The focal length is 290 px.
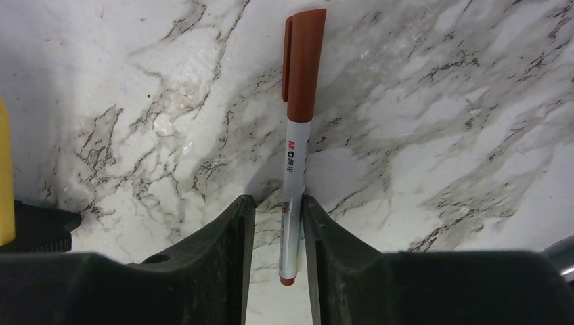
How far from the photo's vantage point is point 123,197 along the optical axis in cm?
15.7

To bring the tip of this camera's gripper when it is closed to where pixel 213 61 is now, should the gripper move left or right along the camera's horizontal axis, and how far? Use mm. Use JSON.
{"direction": "left", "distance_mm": 26}

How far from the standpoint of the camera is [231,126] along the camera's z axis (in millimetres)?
135

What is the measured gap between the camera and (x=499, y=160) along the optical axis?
13.5 centimetres

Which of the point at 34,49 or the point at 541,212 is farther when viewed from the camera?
the point at 541,212

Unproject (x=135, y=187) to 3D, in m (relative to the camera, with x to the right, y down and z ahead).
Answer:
(-0.081, 0.012, 0.154)

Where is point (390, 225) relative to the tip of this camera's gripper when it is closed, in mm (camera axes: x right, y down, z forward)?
(60, 13, 7)

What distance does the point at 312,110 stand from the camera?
0.127 meters

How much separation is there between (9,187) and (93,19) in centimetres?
8.1

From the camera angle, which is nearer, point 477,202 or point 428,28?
point 428,28

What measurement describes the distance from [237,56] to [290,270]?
0.118 metres

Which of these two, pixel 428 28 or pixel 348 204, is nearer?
pixel 428 28

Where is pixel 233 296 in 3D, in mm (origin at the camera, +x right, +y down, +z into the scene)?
(-16, 39, 86)

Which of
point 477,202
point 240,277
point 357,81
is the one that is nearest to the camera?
point 240,277

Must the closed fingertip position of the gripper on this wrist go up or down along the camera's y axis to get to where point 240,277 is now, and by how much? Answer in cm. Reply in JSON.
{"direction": "down", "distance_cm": 1.8}

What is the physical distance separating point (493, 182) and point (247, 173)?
0.393 feet

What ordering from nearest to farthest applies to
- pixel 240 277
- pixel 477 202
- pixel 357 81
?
pixel 240 277 < pixel 357 81 < pixel 477 202

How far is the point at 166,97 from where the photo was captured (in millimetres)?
130

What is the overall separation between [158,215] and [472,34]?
17.0cm

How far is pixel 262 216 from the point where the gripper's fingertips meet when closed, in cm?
1.5

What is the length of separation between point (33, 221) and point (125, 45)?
10.6 centimetres

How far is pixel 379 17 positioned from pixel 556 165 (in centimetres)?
10.8

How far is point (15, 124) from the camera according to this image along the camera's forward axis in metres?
0.140

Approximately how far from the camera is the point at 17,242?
13.8cm

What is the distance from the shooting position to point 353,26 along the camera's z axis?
11.2cm

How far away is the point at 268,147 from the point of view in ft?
0.455

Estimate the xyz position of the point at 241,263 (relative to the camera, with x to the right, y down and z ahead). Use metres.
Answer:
(-0.016, 0.033, 0.099)
